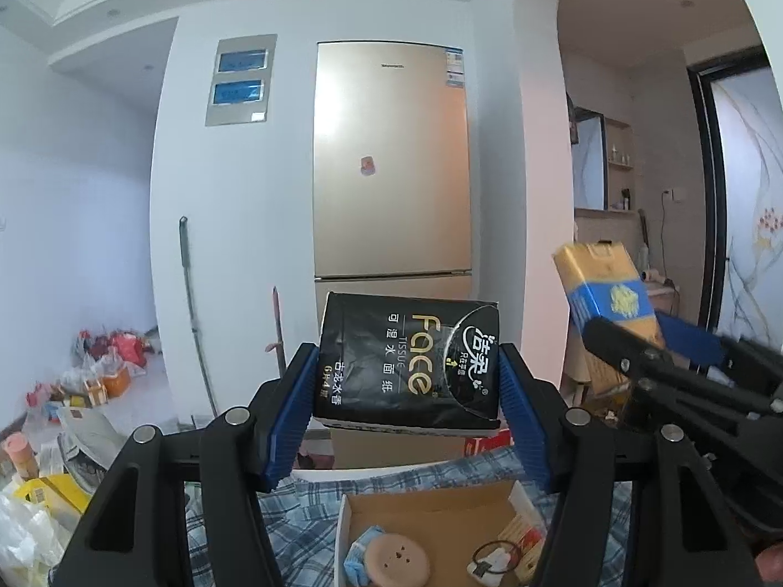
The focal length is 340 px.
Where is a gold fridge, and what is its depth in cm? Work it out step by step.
Position in the image: (392, 158)
Edge pixels: (314, 181), (469, 177)
Size in pixels = √((469 - 314)² + (181 - 177)²) = 155 px
True size ≈ 51.4 cm
Depth = focal length × true size / size in pixels = 340 × 51.4 / 155 = 112.7 cm
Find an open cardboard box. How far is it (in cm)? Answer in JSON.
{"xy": [436, 502], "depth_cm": 38.1}
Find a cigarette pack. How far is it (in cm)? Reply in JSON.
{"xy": [608, 297], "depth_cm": 16.2}
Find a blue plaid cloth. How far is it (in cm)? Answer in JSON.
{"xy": [297, 530], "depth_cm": 32.6}
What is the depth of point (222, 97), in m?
1.38
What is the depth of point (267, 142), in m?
1.46
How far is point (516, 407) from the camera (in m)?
0.09
